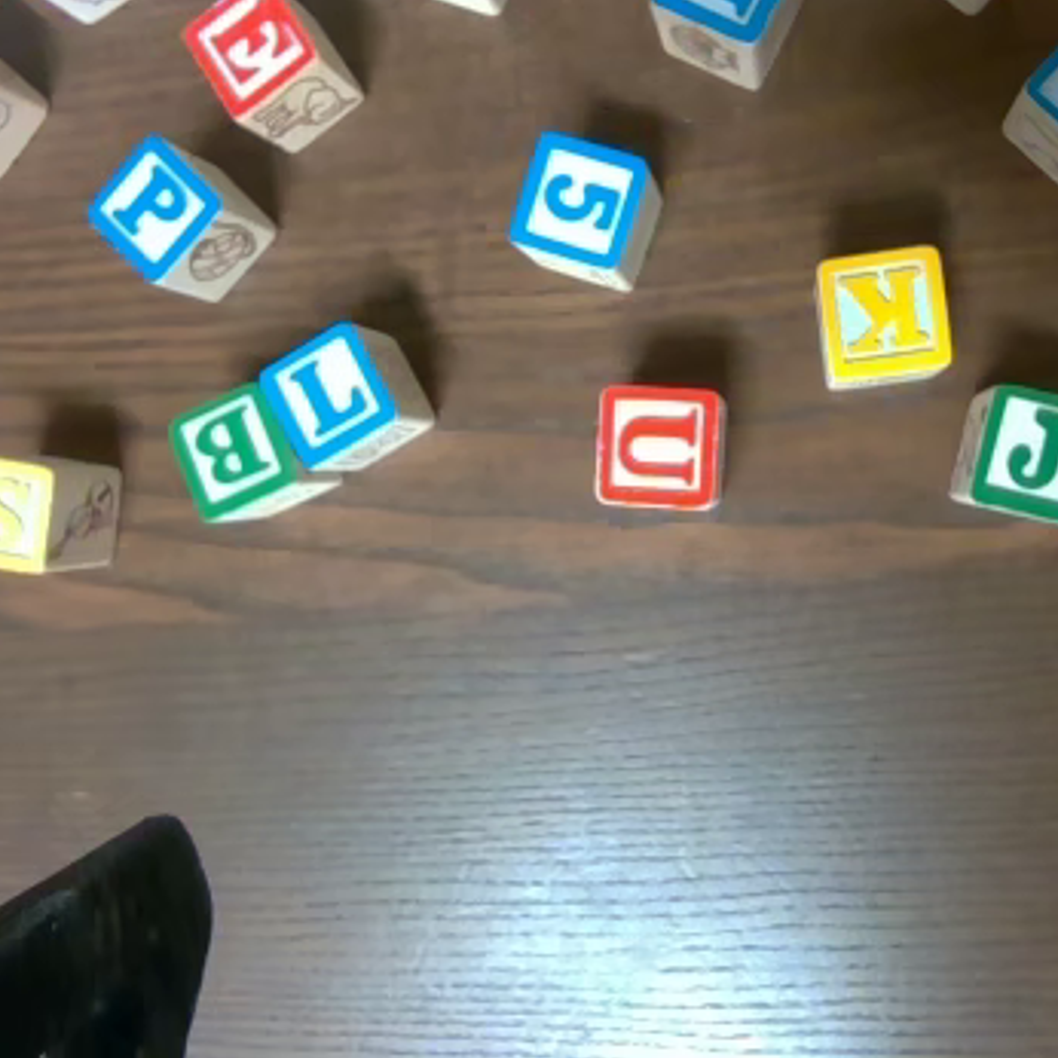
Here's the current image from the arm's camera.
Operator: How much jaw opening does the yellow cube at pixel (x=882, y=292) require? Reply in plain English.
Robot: A gripper closing on the yellow cube at pixel (x=882, y=292) needs an opening of about 3.1 cm.
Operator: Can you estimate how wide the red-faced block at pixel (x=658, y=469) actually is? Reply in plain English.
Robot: Width-wise, the red-faced block at pixel (x=658, y=469) comes in at 3.2 cm.
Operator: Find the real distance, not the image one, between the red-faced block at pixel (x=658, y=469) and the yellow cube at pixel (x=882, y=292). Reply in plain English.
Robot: Going straight from the red-faced block at pixel (x=658, y=469) to the yellow cube at pixel (x=882, y=292) covers 7.0 cm.
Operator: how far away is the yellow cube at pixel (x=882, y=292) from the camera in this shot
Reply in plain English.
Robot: The range from the camera to the yellow cube at pixel (x=882, y=292) is 24.4 cm.
